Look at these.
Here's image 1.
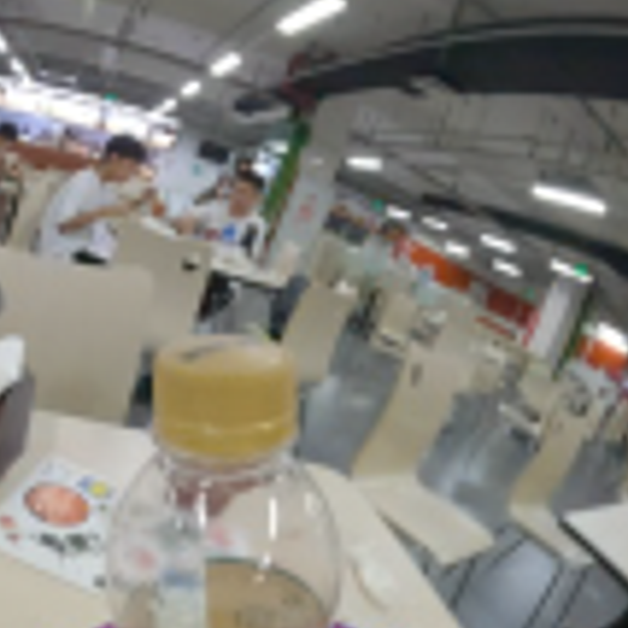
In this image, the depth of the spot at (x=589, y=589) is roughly 96 in.
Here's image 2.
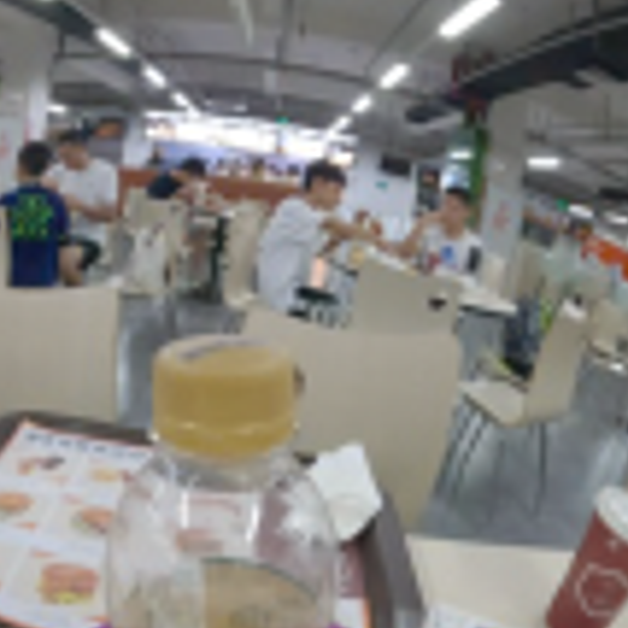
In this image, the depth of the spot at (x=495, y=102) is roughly 255 in.
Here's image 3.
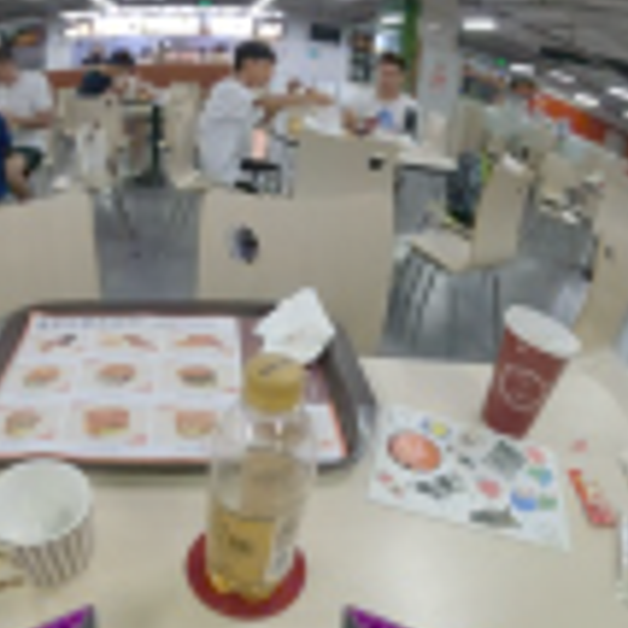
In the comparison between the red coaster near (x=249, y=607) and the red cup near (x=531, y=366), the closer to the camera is the red coaster.
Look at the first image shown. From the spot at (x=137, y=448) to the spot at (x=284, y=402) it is 19 in.
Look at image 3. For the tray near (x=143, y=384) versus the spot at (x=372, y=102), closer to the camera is the tray near (x=143, y=384).
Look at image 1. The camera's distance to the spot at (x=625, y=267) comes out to 261 in.
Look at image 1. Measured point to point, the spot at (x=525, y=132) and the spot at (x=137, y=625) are 260 in apart.
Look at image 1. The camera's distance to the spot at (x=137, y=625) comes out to 3 in.
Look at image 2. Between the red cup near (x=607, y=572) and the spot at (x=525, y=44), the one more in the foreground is the red cup near (x=607, y=572).
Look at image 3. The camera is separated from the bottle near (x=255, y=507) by 10 in.
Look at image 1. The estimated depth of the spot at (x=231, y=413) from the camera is 3 in.
